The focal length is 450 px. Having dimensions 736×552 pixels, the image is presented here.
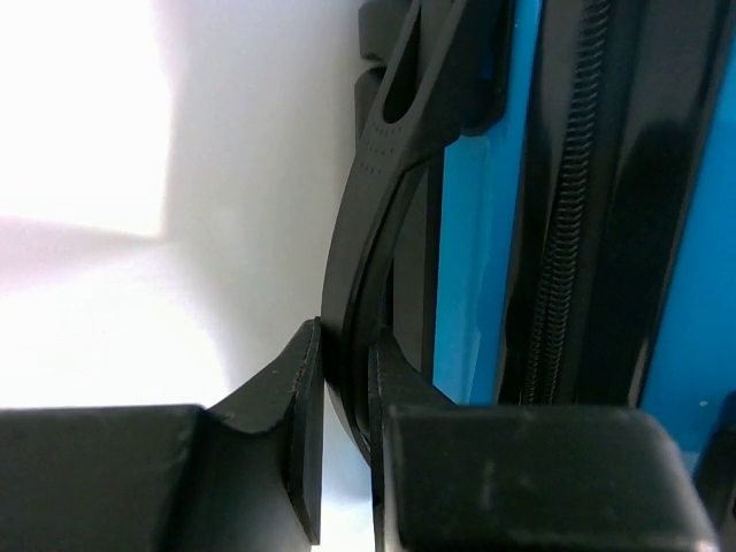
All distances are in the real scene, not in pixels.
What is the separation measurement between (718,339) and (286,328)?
158 millimetres

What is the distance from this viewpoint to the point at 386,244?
11.3cm

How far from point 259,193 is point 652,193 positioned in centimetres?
13.5

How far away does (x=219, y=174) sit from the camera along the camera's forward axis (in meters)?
0.168

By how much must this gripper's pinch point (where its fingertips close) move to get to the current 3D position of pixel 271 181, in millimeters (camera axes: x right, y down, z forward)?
(-34, -57, 32)

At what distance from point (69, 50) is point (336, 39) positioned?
0.094 m

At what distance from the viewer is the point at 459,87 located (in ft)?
0.349

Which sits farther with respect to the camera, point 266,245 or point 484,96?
point 266,245

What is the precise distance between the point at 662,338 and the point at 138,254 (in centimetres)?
16.2

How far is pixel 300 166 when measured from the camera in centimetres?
18.7

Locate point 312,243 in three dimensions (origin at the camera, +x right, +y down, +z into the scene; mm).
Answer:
(-27, -15, 202)

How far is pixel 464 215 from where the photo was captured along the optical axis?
0.128 m

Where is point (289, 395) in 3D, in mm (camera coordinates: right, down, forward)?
(-16, 22, 85)

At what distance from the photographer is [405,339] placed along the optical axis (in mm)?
163

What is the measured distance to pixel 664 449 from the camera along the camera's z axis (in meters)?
0.032

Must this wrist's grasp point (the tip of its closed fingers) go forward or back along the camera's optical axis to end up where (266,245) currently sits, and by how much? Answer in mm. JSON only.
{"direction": "forward", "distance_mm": 39}

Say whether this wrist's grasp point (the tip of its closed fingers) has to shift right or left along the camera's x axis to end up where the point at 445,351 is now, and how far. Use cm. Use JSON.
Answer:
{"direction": "right", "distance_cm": 3.1}

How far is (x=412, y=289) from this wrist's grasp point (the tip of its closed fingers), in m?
0.025

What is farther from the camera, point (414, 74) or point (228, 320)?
point (228, 320)

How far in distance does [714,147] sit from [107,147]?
16.4 centimetres

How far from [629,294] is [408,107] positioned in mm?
71

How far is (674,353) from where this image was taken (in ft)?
0.353

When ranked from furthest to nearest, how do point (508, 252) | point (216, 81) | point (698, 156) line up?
point (216, 81) > point (508, 252) > point (698, 156)

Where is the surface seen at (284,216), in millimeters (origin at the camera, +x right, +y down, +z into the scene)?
(-37, -25, 190)

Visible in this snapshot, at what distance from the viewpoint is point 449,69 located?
0.341 feet

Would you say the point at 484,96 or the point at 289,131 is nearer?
the point at 484,96

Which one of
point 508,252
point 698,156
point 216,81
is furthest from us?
point 216,81
